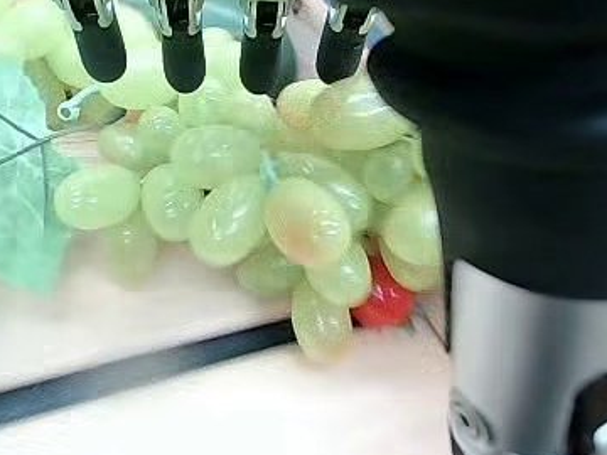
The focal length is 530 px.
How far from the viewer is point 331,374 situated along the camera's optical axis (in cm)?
19.5

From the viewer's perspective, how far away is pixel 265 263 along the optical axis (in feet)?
0.627

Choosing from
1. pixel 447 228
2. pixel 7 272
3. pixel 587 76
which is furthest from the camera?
pixel 7 272

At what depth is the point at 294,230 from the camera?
0.546 feet

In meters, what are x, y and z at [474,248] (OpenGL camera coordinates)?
(0.021, -0.003, -0.069)

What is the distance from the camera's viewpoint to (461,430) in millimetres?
85

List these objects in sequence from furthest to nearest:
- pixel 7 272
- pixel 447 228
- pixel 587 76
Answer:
pixel 7 272
pixel 447 228
pixel 587 76

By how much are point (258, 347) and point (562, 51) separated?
15.6cm

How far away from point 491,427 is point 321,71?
111 mm

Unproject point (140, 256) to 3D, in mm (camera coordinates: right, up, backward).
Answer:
(-59, -11, -184)

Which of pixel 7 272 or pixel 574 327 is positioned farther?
pixel 7 272

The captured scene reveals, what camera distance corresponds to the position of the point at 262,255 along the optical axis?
0.190 metres

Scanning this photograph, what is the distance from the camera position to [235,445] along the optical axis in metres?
0.165

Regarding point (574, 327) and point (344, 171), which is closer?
point (574, 327)

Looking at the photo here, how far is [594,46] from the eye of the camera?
1.99 inches

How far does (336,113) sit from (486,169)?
117 millimetres

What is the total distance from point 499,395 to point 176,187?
0.413 feet

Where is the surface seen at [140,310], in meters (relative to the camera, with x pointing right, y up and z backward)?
(-0.058, -0.030, -0.181)

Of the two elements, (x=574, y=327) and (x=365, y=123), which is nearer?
(x=574, y=327)

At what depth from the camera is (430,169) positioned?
70mm

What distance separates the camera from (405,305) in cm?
20.0

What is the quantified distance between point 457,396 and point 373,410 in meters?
0.116

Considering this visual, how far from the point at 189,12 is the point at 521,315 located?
0.117m
